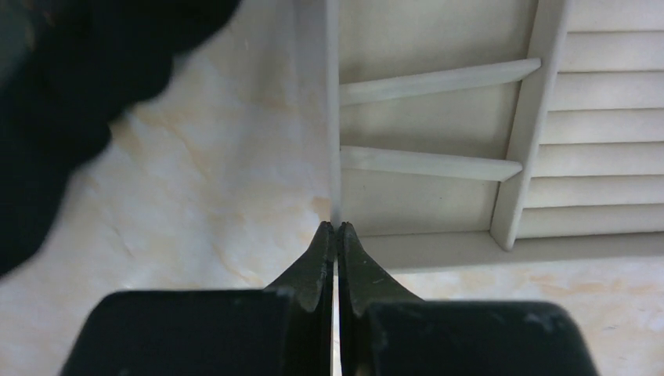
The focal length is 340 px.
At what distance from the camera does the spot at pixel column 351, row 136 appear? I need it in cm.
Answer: 15.4 cm
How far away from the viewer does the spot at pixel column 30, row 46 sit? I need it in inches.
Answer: 4.1 in
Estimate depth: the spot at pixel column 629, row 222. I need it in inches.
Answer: 6.9 in
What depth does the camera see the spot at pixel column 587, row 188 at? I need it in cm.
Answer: 16.8 cm
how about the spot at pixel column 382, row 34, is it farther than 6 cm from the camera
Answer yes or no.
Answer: yes
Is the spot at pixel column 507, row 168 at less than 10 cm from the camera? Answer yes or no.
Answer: no
